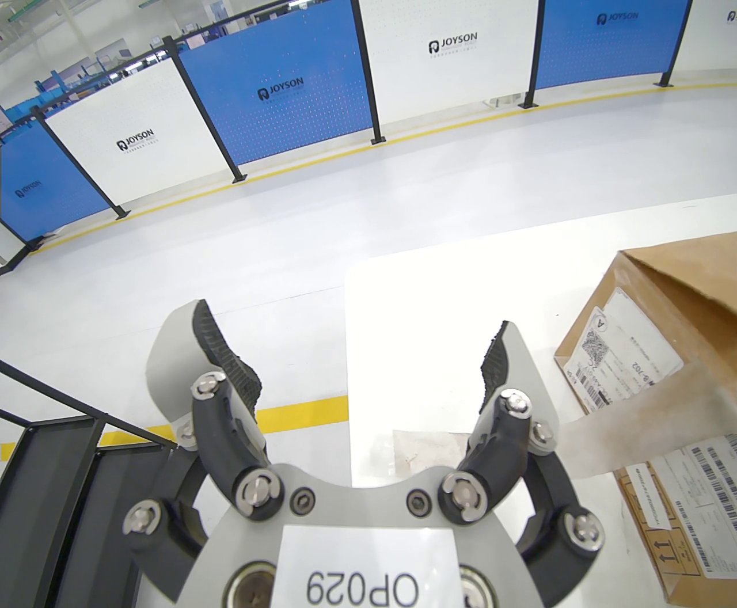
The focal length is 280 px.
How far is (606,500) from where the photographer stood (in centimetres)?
24.1

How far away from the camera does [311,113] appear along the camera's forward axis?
238.7 centimetres

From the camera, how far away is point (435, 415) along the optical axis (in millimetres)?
313

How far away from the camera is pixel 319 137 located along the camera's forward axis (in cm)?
254.3

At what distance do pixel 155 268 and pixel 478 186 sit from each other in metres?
2.329

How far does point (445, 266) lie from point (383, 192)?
66.74 inches

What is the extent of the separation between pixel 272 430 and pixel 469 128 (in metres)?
2.792

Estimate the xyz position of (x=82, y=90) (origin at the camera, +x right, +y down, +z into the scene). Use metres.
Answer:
(-2.326, -1.859, 2.052)

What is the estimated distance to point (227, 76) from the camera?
2124mm

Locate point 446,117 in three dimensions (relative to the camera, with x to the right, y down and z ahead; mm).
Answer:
(858, -1871, 2593)

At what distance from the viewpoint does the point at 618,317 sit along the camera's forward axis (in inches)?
8.79

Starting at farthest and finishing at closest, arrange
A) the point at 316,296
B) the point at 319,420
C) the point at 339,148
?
1. the point at 339,148
2. the point at 316,296
3. the point at 319,420

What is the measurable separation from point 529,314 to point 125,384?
1.753m

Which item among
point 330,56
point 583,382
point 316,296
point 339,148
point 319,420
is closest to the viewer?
point 583,382

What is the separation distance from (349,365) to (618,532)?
1.046 feet

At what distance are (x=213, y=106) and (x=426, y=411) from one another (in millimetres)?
2993

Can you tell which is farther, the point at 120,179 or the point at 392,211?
the point at 120,179

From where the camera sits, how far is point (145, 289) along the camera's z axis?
1826 millimetres

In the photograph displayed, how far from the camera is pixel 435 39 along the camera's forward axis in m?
2.082

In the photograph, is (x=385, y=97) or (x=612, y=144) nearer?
(x=612, y=144)

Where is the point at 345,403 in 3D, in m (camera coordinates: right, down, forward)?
(-0.049, 0.364, 1.088)

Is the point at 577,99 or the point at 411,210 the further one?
the point at 577,99

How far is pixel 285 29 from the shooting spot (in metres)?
1.960
